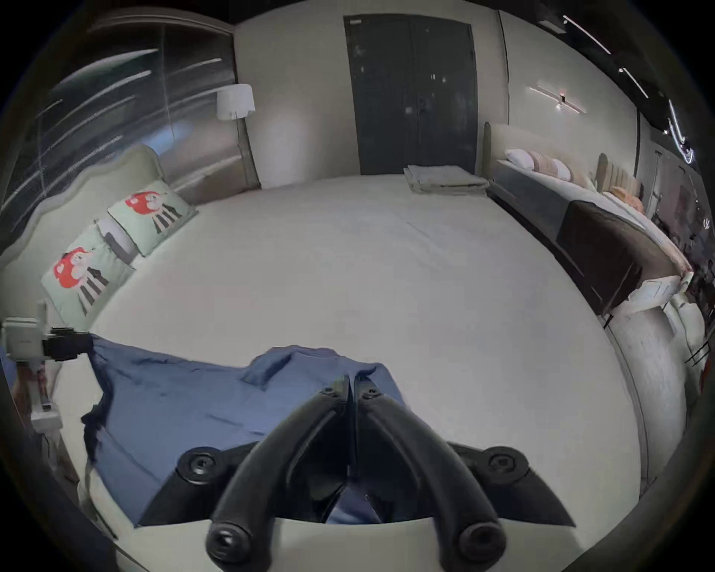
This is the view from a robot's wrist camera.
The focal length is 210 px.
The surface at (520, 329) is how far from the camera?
25.4 cm

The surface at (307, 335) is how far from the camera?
29.0 cm

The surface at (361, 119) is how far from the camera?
189.6 cm

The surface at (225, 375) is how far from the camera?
24.1 cm

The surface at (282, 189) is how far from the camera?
94.7 cm

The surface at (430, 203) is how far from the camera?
62.0 cm

